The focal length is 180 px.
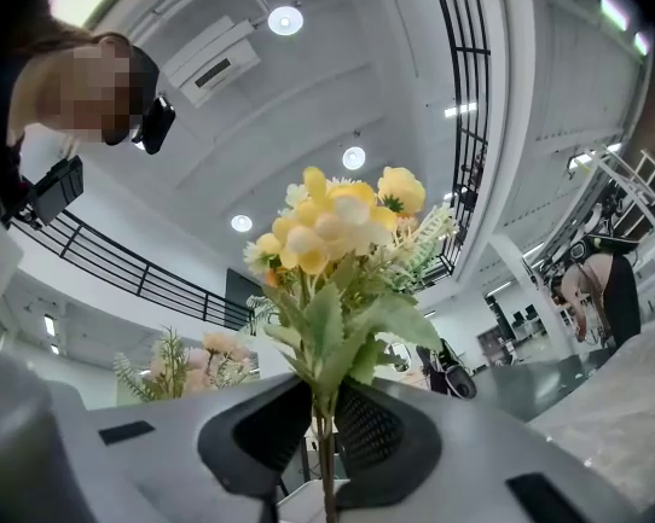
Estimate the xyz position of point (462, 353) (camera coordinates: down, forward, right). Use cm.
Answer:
(237.1, 385.4, 362.1)

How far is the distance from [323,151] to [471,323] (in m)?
6.102

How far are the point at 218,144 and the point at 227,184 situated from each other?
105.8 cm

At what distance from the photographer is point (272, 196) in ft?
16.415

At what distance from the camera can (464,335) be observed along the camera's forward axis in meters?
4.074

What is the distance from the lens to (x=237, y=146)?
3709 mm

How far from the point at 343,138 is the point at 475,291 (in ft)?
18.358

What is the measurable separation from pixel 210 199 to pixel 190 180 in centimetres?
75.5

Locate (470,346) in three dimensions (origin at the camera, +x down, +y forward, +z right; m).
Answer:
(2.188, 3.852, 3.876)

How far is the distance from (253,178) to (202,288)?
308.5 cm

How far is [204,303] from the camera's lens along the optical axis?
12.361ft

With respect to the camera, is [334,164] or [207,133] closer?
[207,133]

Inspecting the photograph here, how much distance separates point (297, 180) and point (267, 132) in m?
1.496

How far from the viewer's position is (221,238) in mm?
5454

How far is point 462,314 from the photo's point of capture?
14.302 ft

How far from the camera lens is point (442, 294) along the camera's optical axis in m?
4.267

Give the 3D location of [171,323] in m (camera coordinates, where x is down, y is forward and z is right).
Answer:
(1.155, 2.834, -3.119)

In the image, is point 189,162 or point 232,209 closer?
point 189,162

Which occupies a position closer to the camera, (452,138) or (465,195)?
(465,195)

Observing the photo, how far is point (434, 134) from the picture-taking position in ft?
13.940

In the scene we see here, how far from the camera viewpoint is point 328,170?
484.0cm
